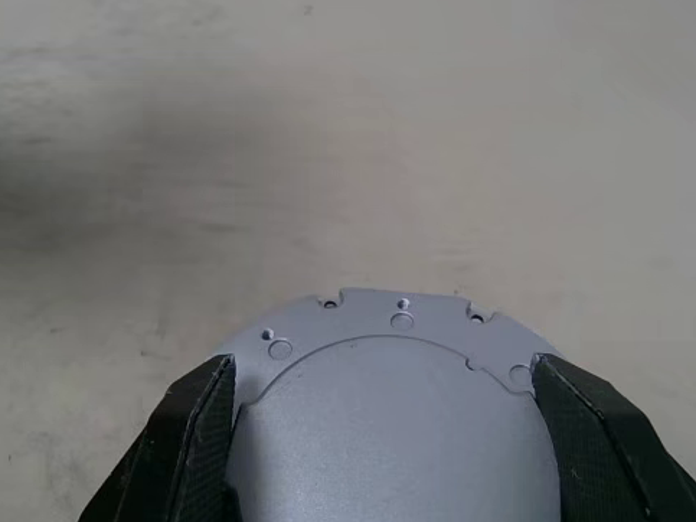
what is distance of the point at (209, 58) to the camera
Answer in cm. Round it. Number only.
21
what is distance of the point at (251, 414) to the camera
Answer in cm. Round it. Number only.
10
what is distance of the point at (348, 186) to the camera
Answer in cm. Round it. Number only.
17
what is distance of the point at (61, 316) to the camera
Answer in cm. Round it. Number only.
13
